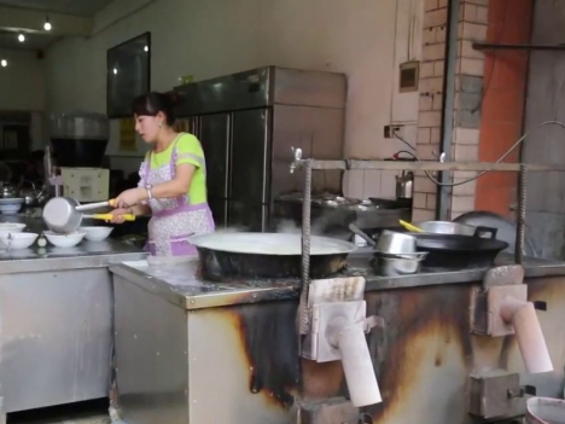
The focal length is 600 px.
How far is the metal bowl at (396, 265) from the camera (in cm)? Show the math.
Edge pixels: (373, 257), (425, 257)
Physical span ≈ 19.5 cm
Span in the image = 425 − 373 = 52 px
Distance = focal length × physical span / span in the image = 600 × 19.5 / 52 = 225.0 cm
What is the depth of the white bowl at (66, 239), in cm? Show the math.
Edge pixels: (44, 235), (84, 235)
Physical span ≈ 18.9 cm
Span in the image = 84 − 44 = 40 px
Distance = focal length × physical span / span in the image = 600 × 18.9 / 40 = 283.5 cm
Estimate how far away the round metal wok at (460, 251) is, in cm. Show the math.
Edge pixels: (415, 244), (506, 247)
Physical span ≈ 35.9 cm
Span in the image = √((506 − 415)² + (247 − 244)²) = 91 px
Distance = focal length × physical span / span in the image = 600 × 35.9 / 91 = 236.7 cm
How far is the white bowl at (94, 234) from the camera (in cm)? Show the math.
Edge pixels: (79, 229), (113, 229)
Physical span ≈ 16.8 cm
Span in the image = 113 − 79 = 34 px
Distance = focal length × physical span / span in the image = 600 × 16.8 / 34 = 296.5 cm
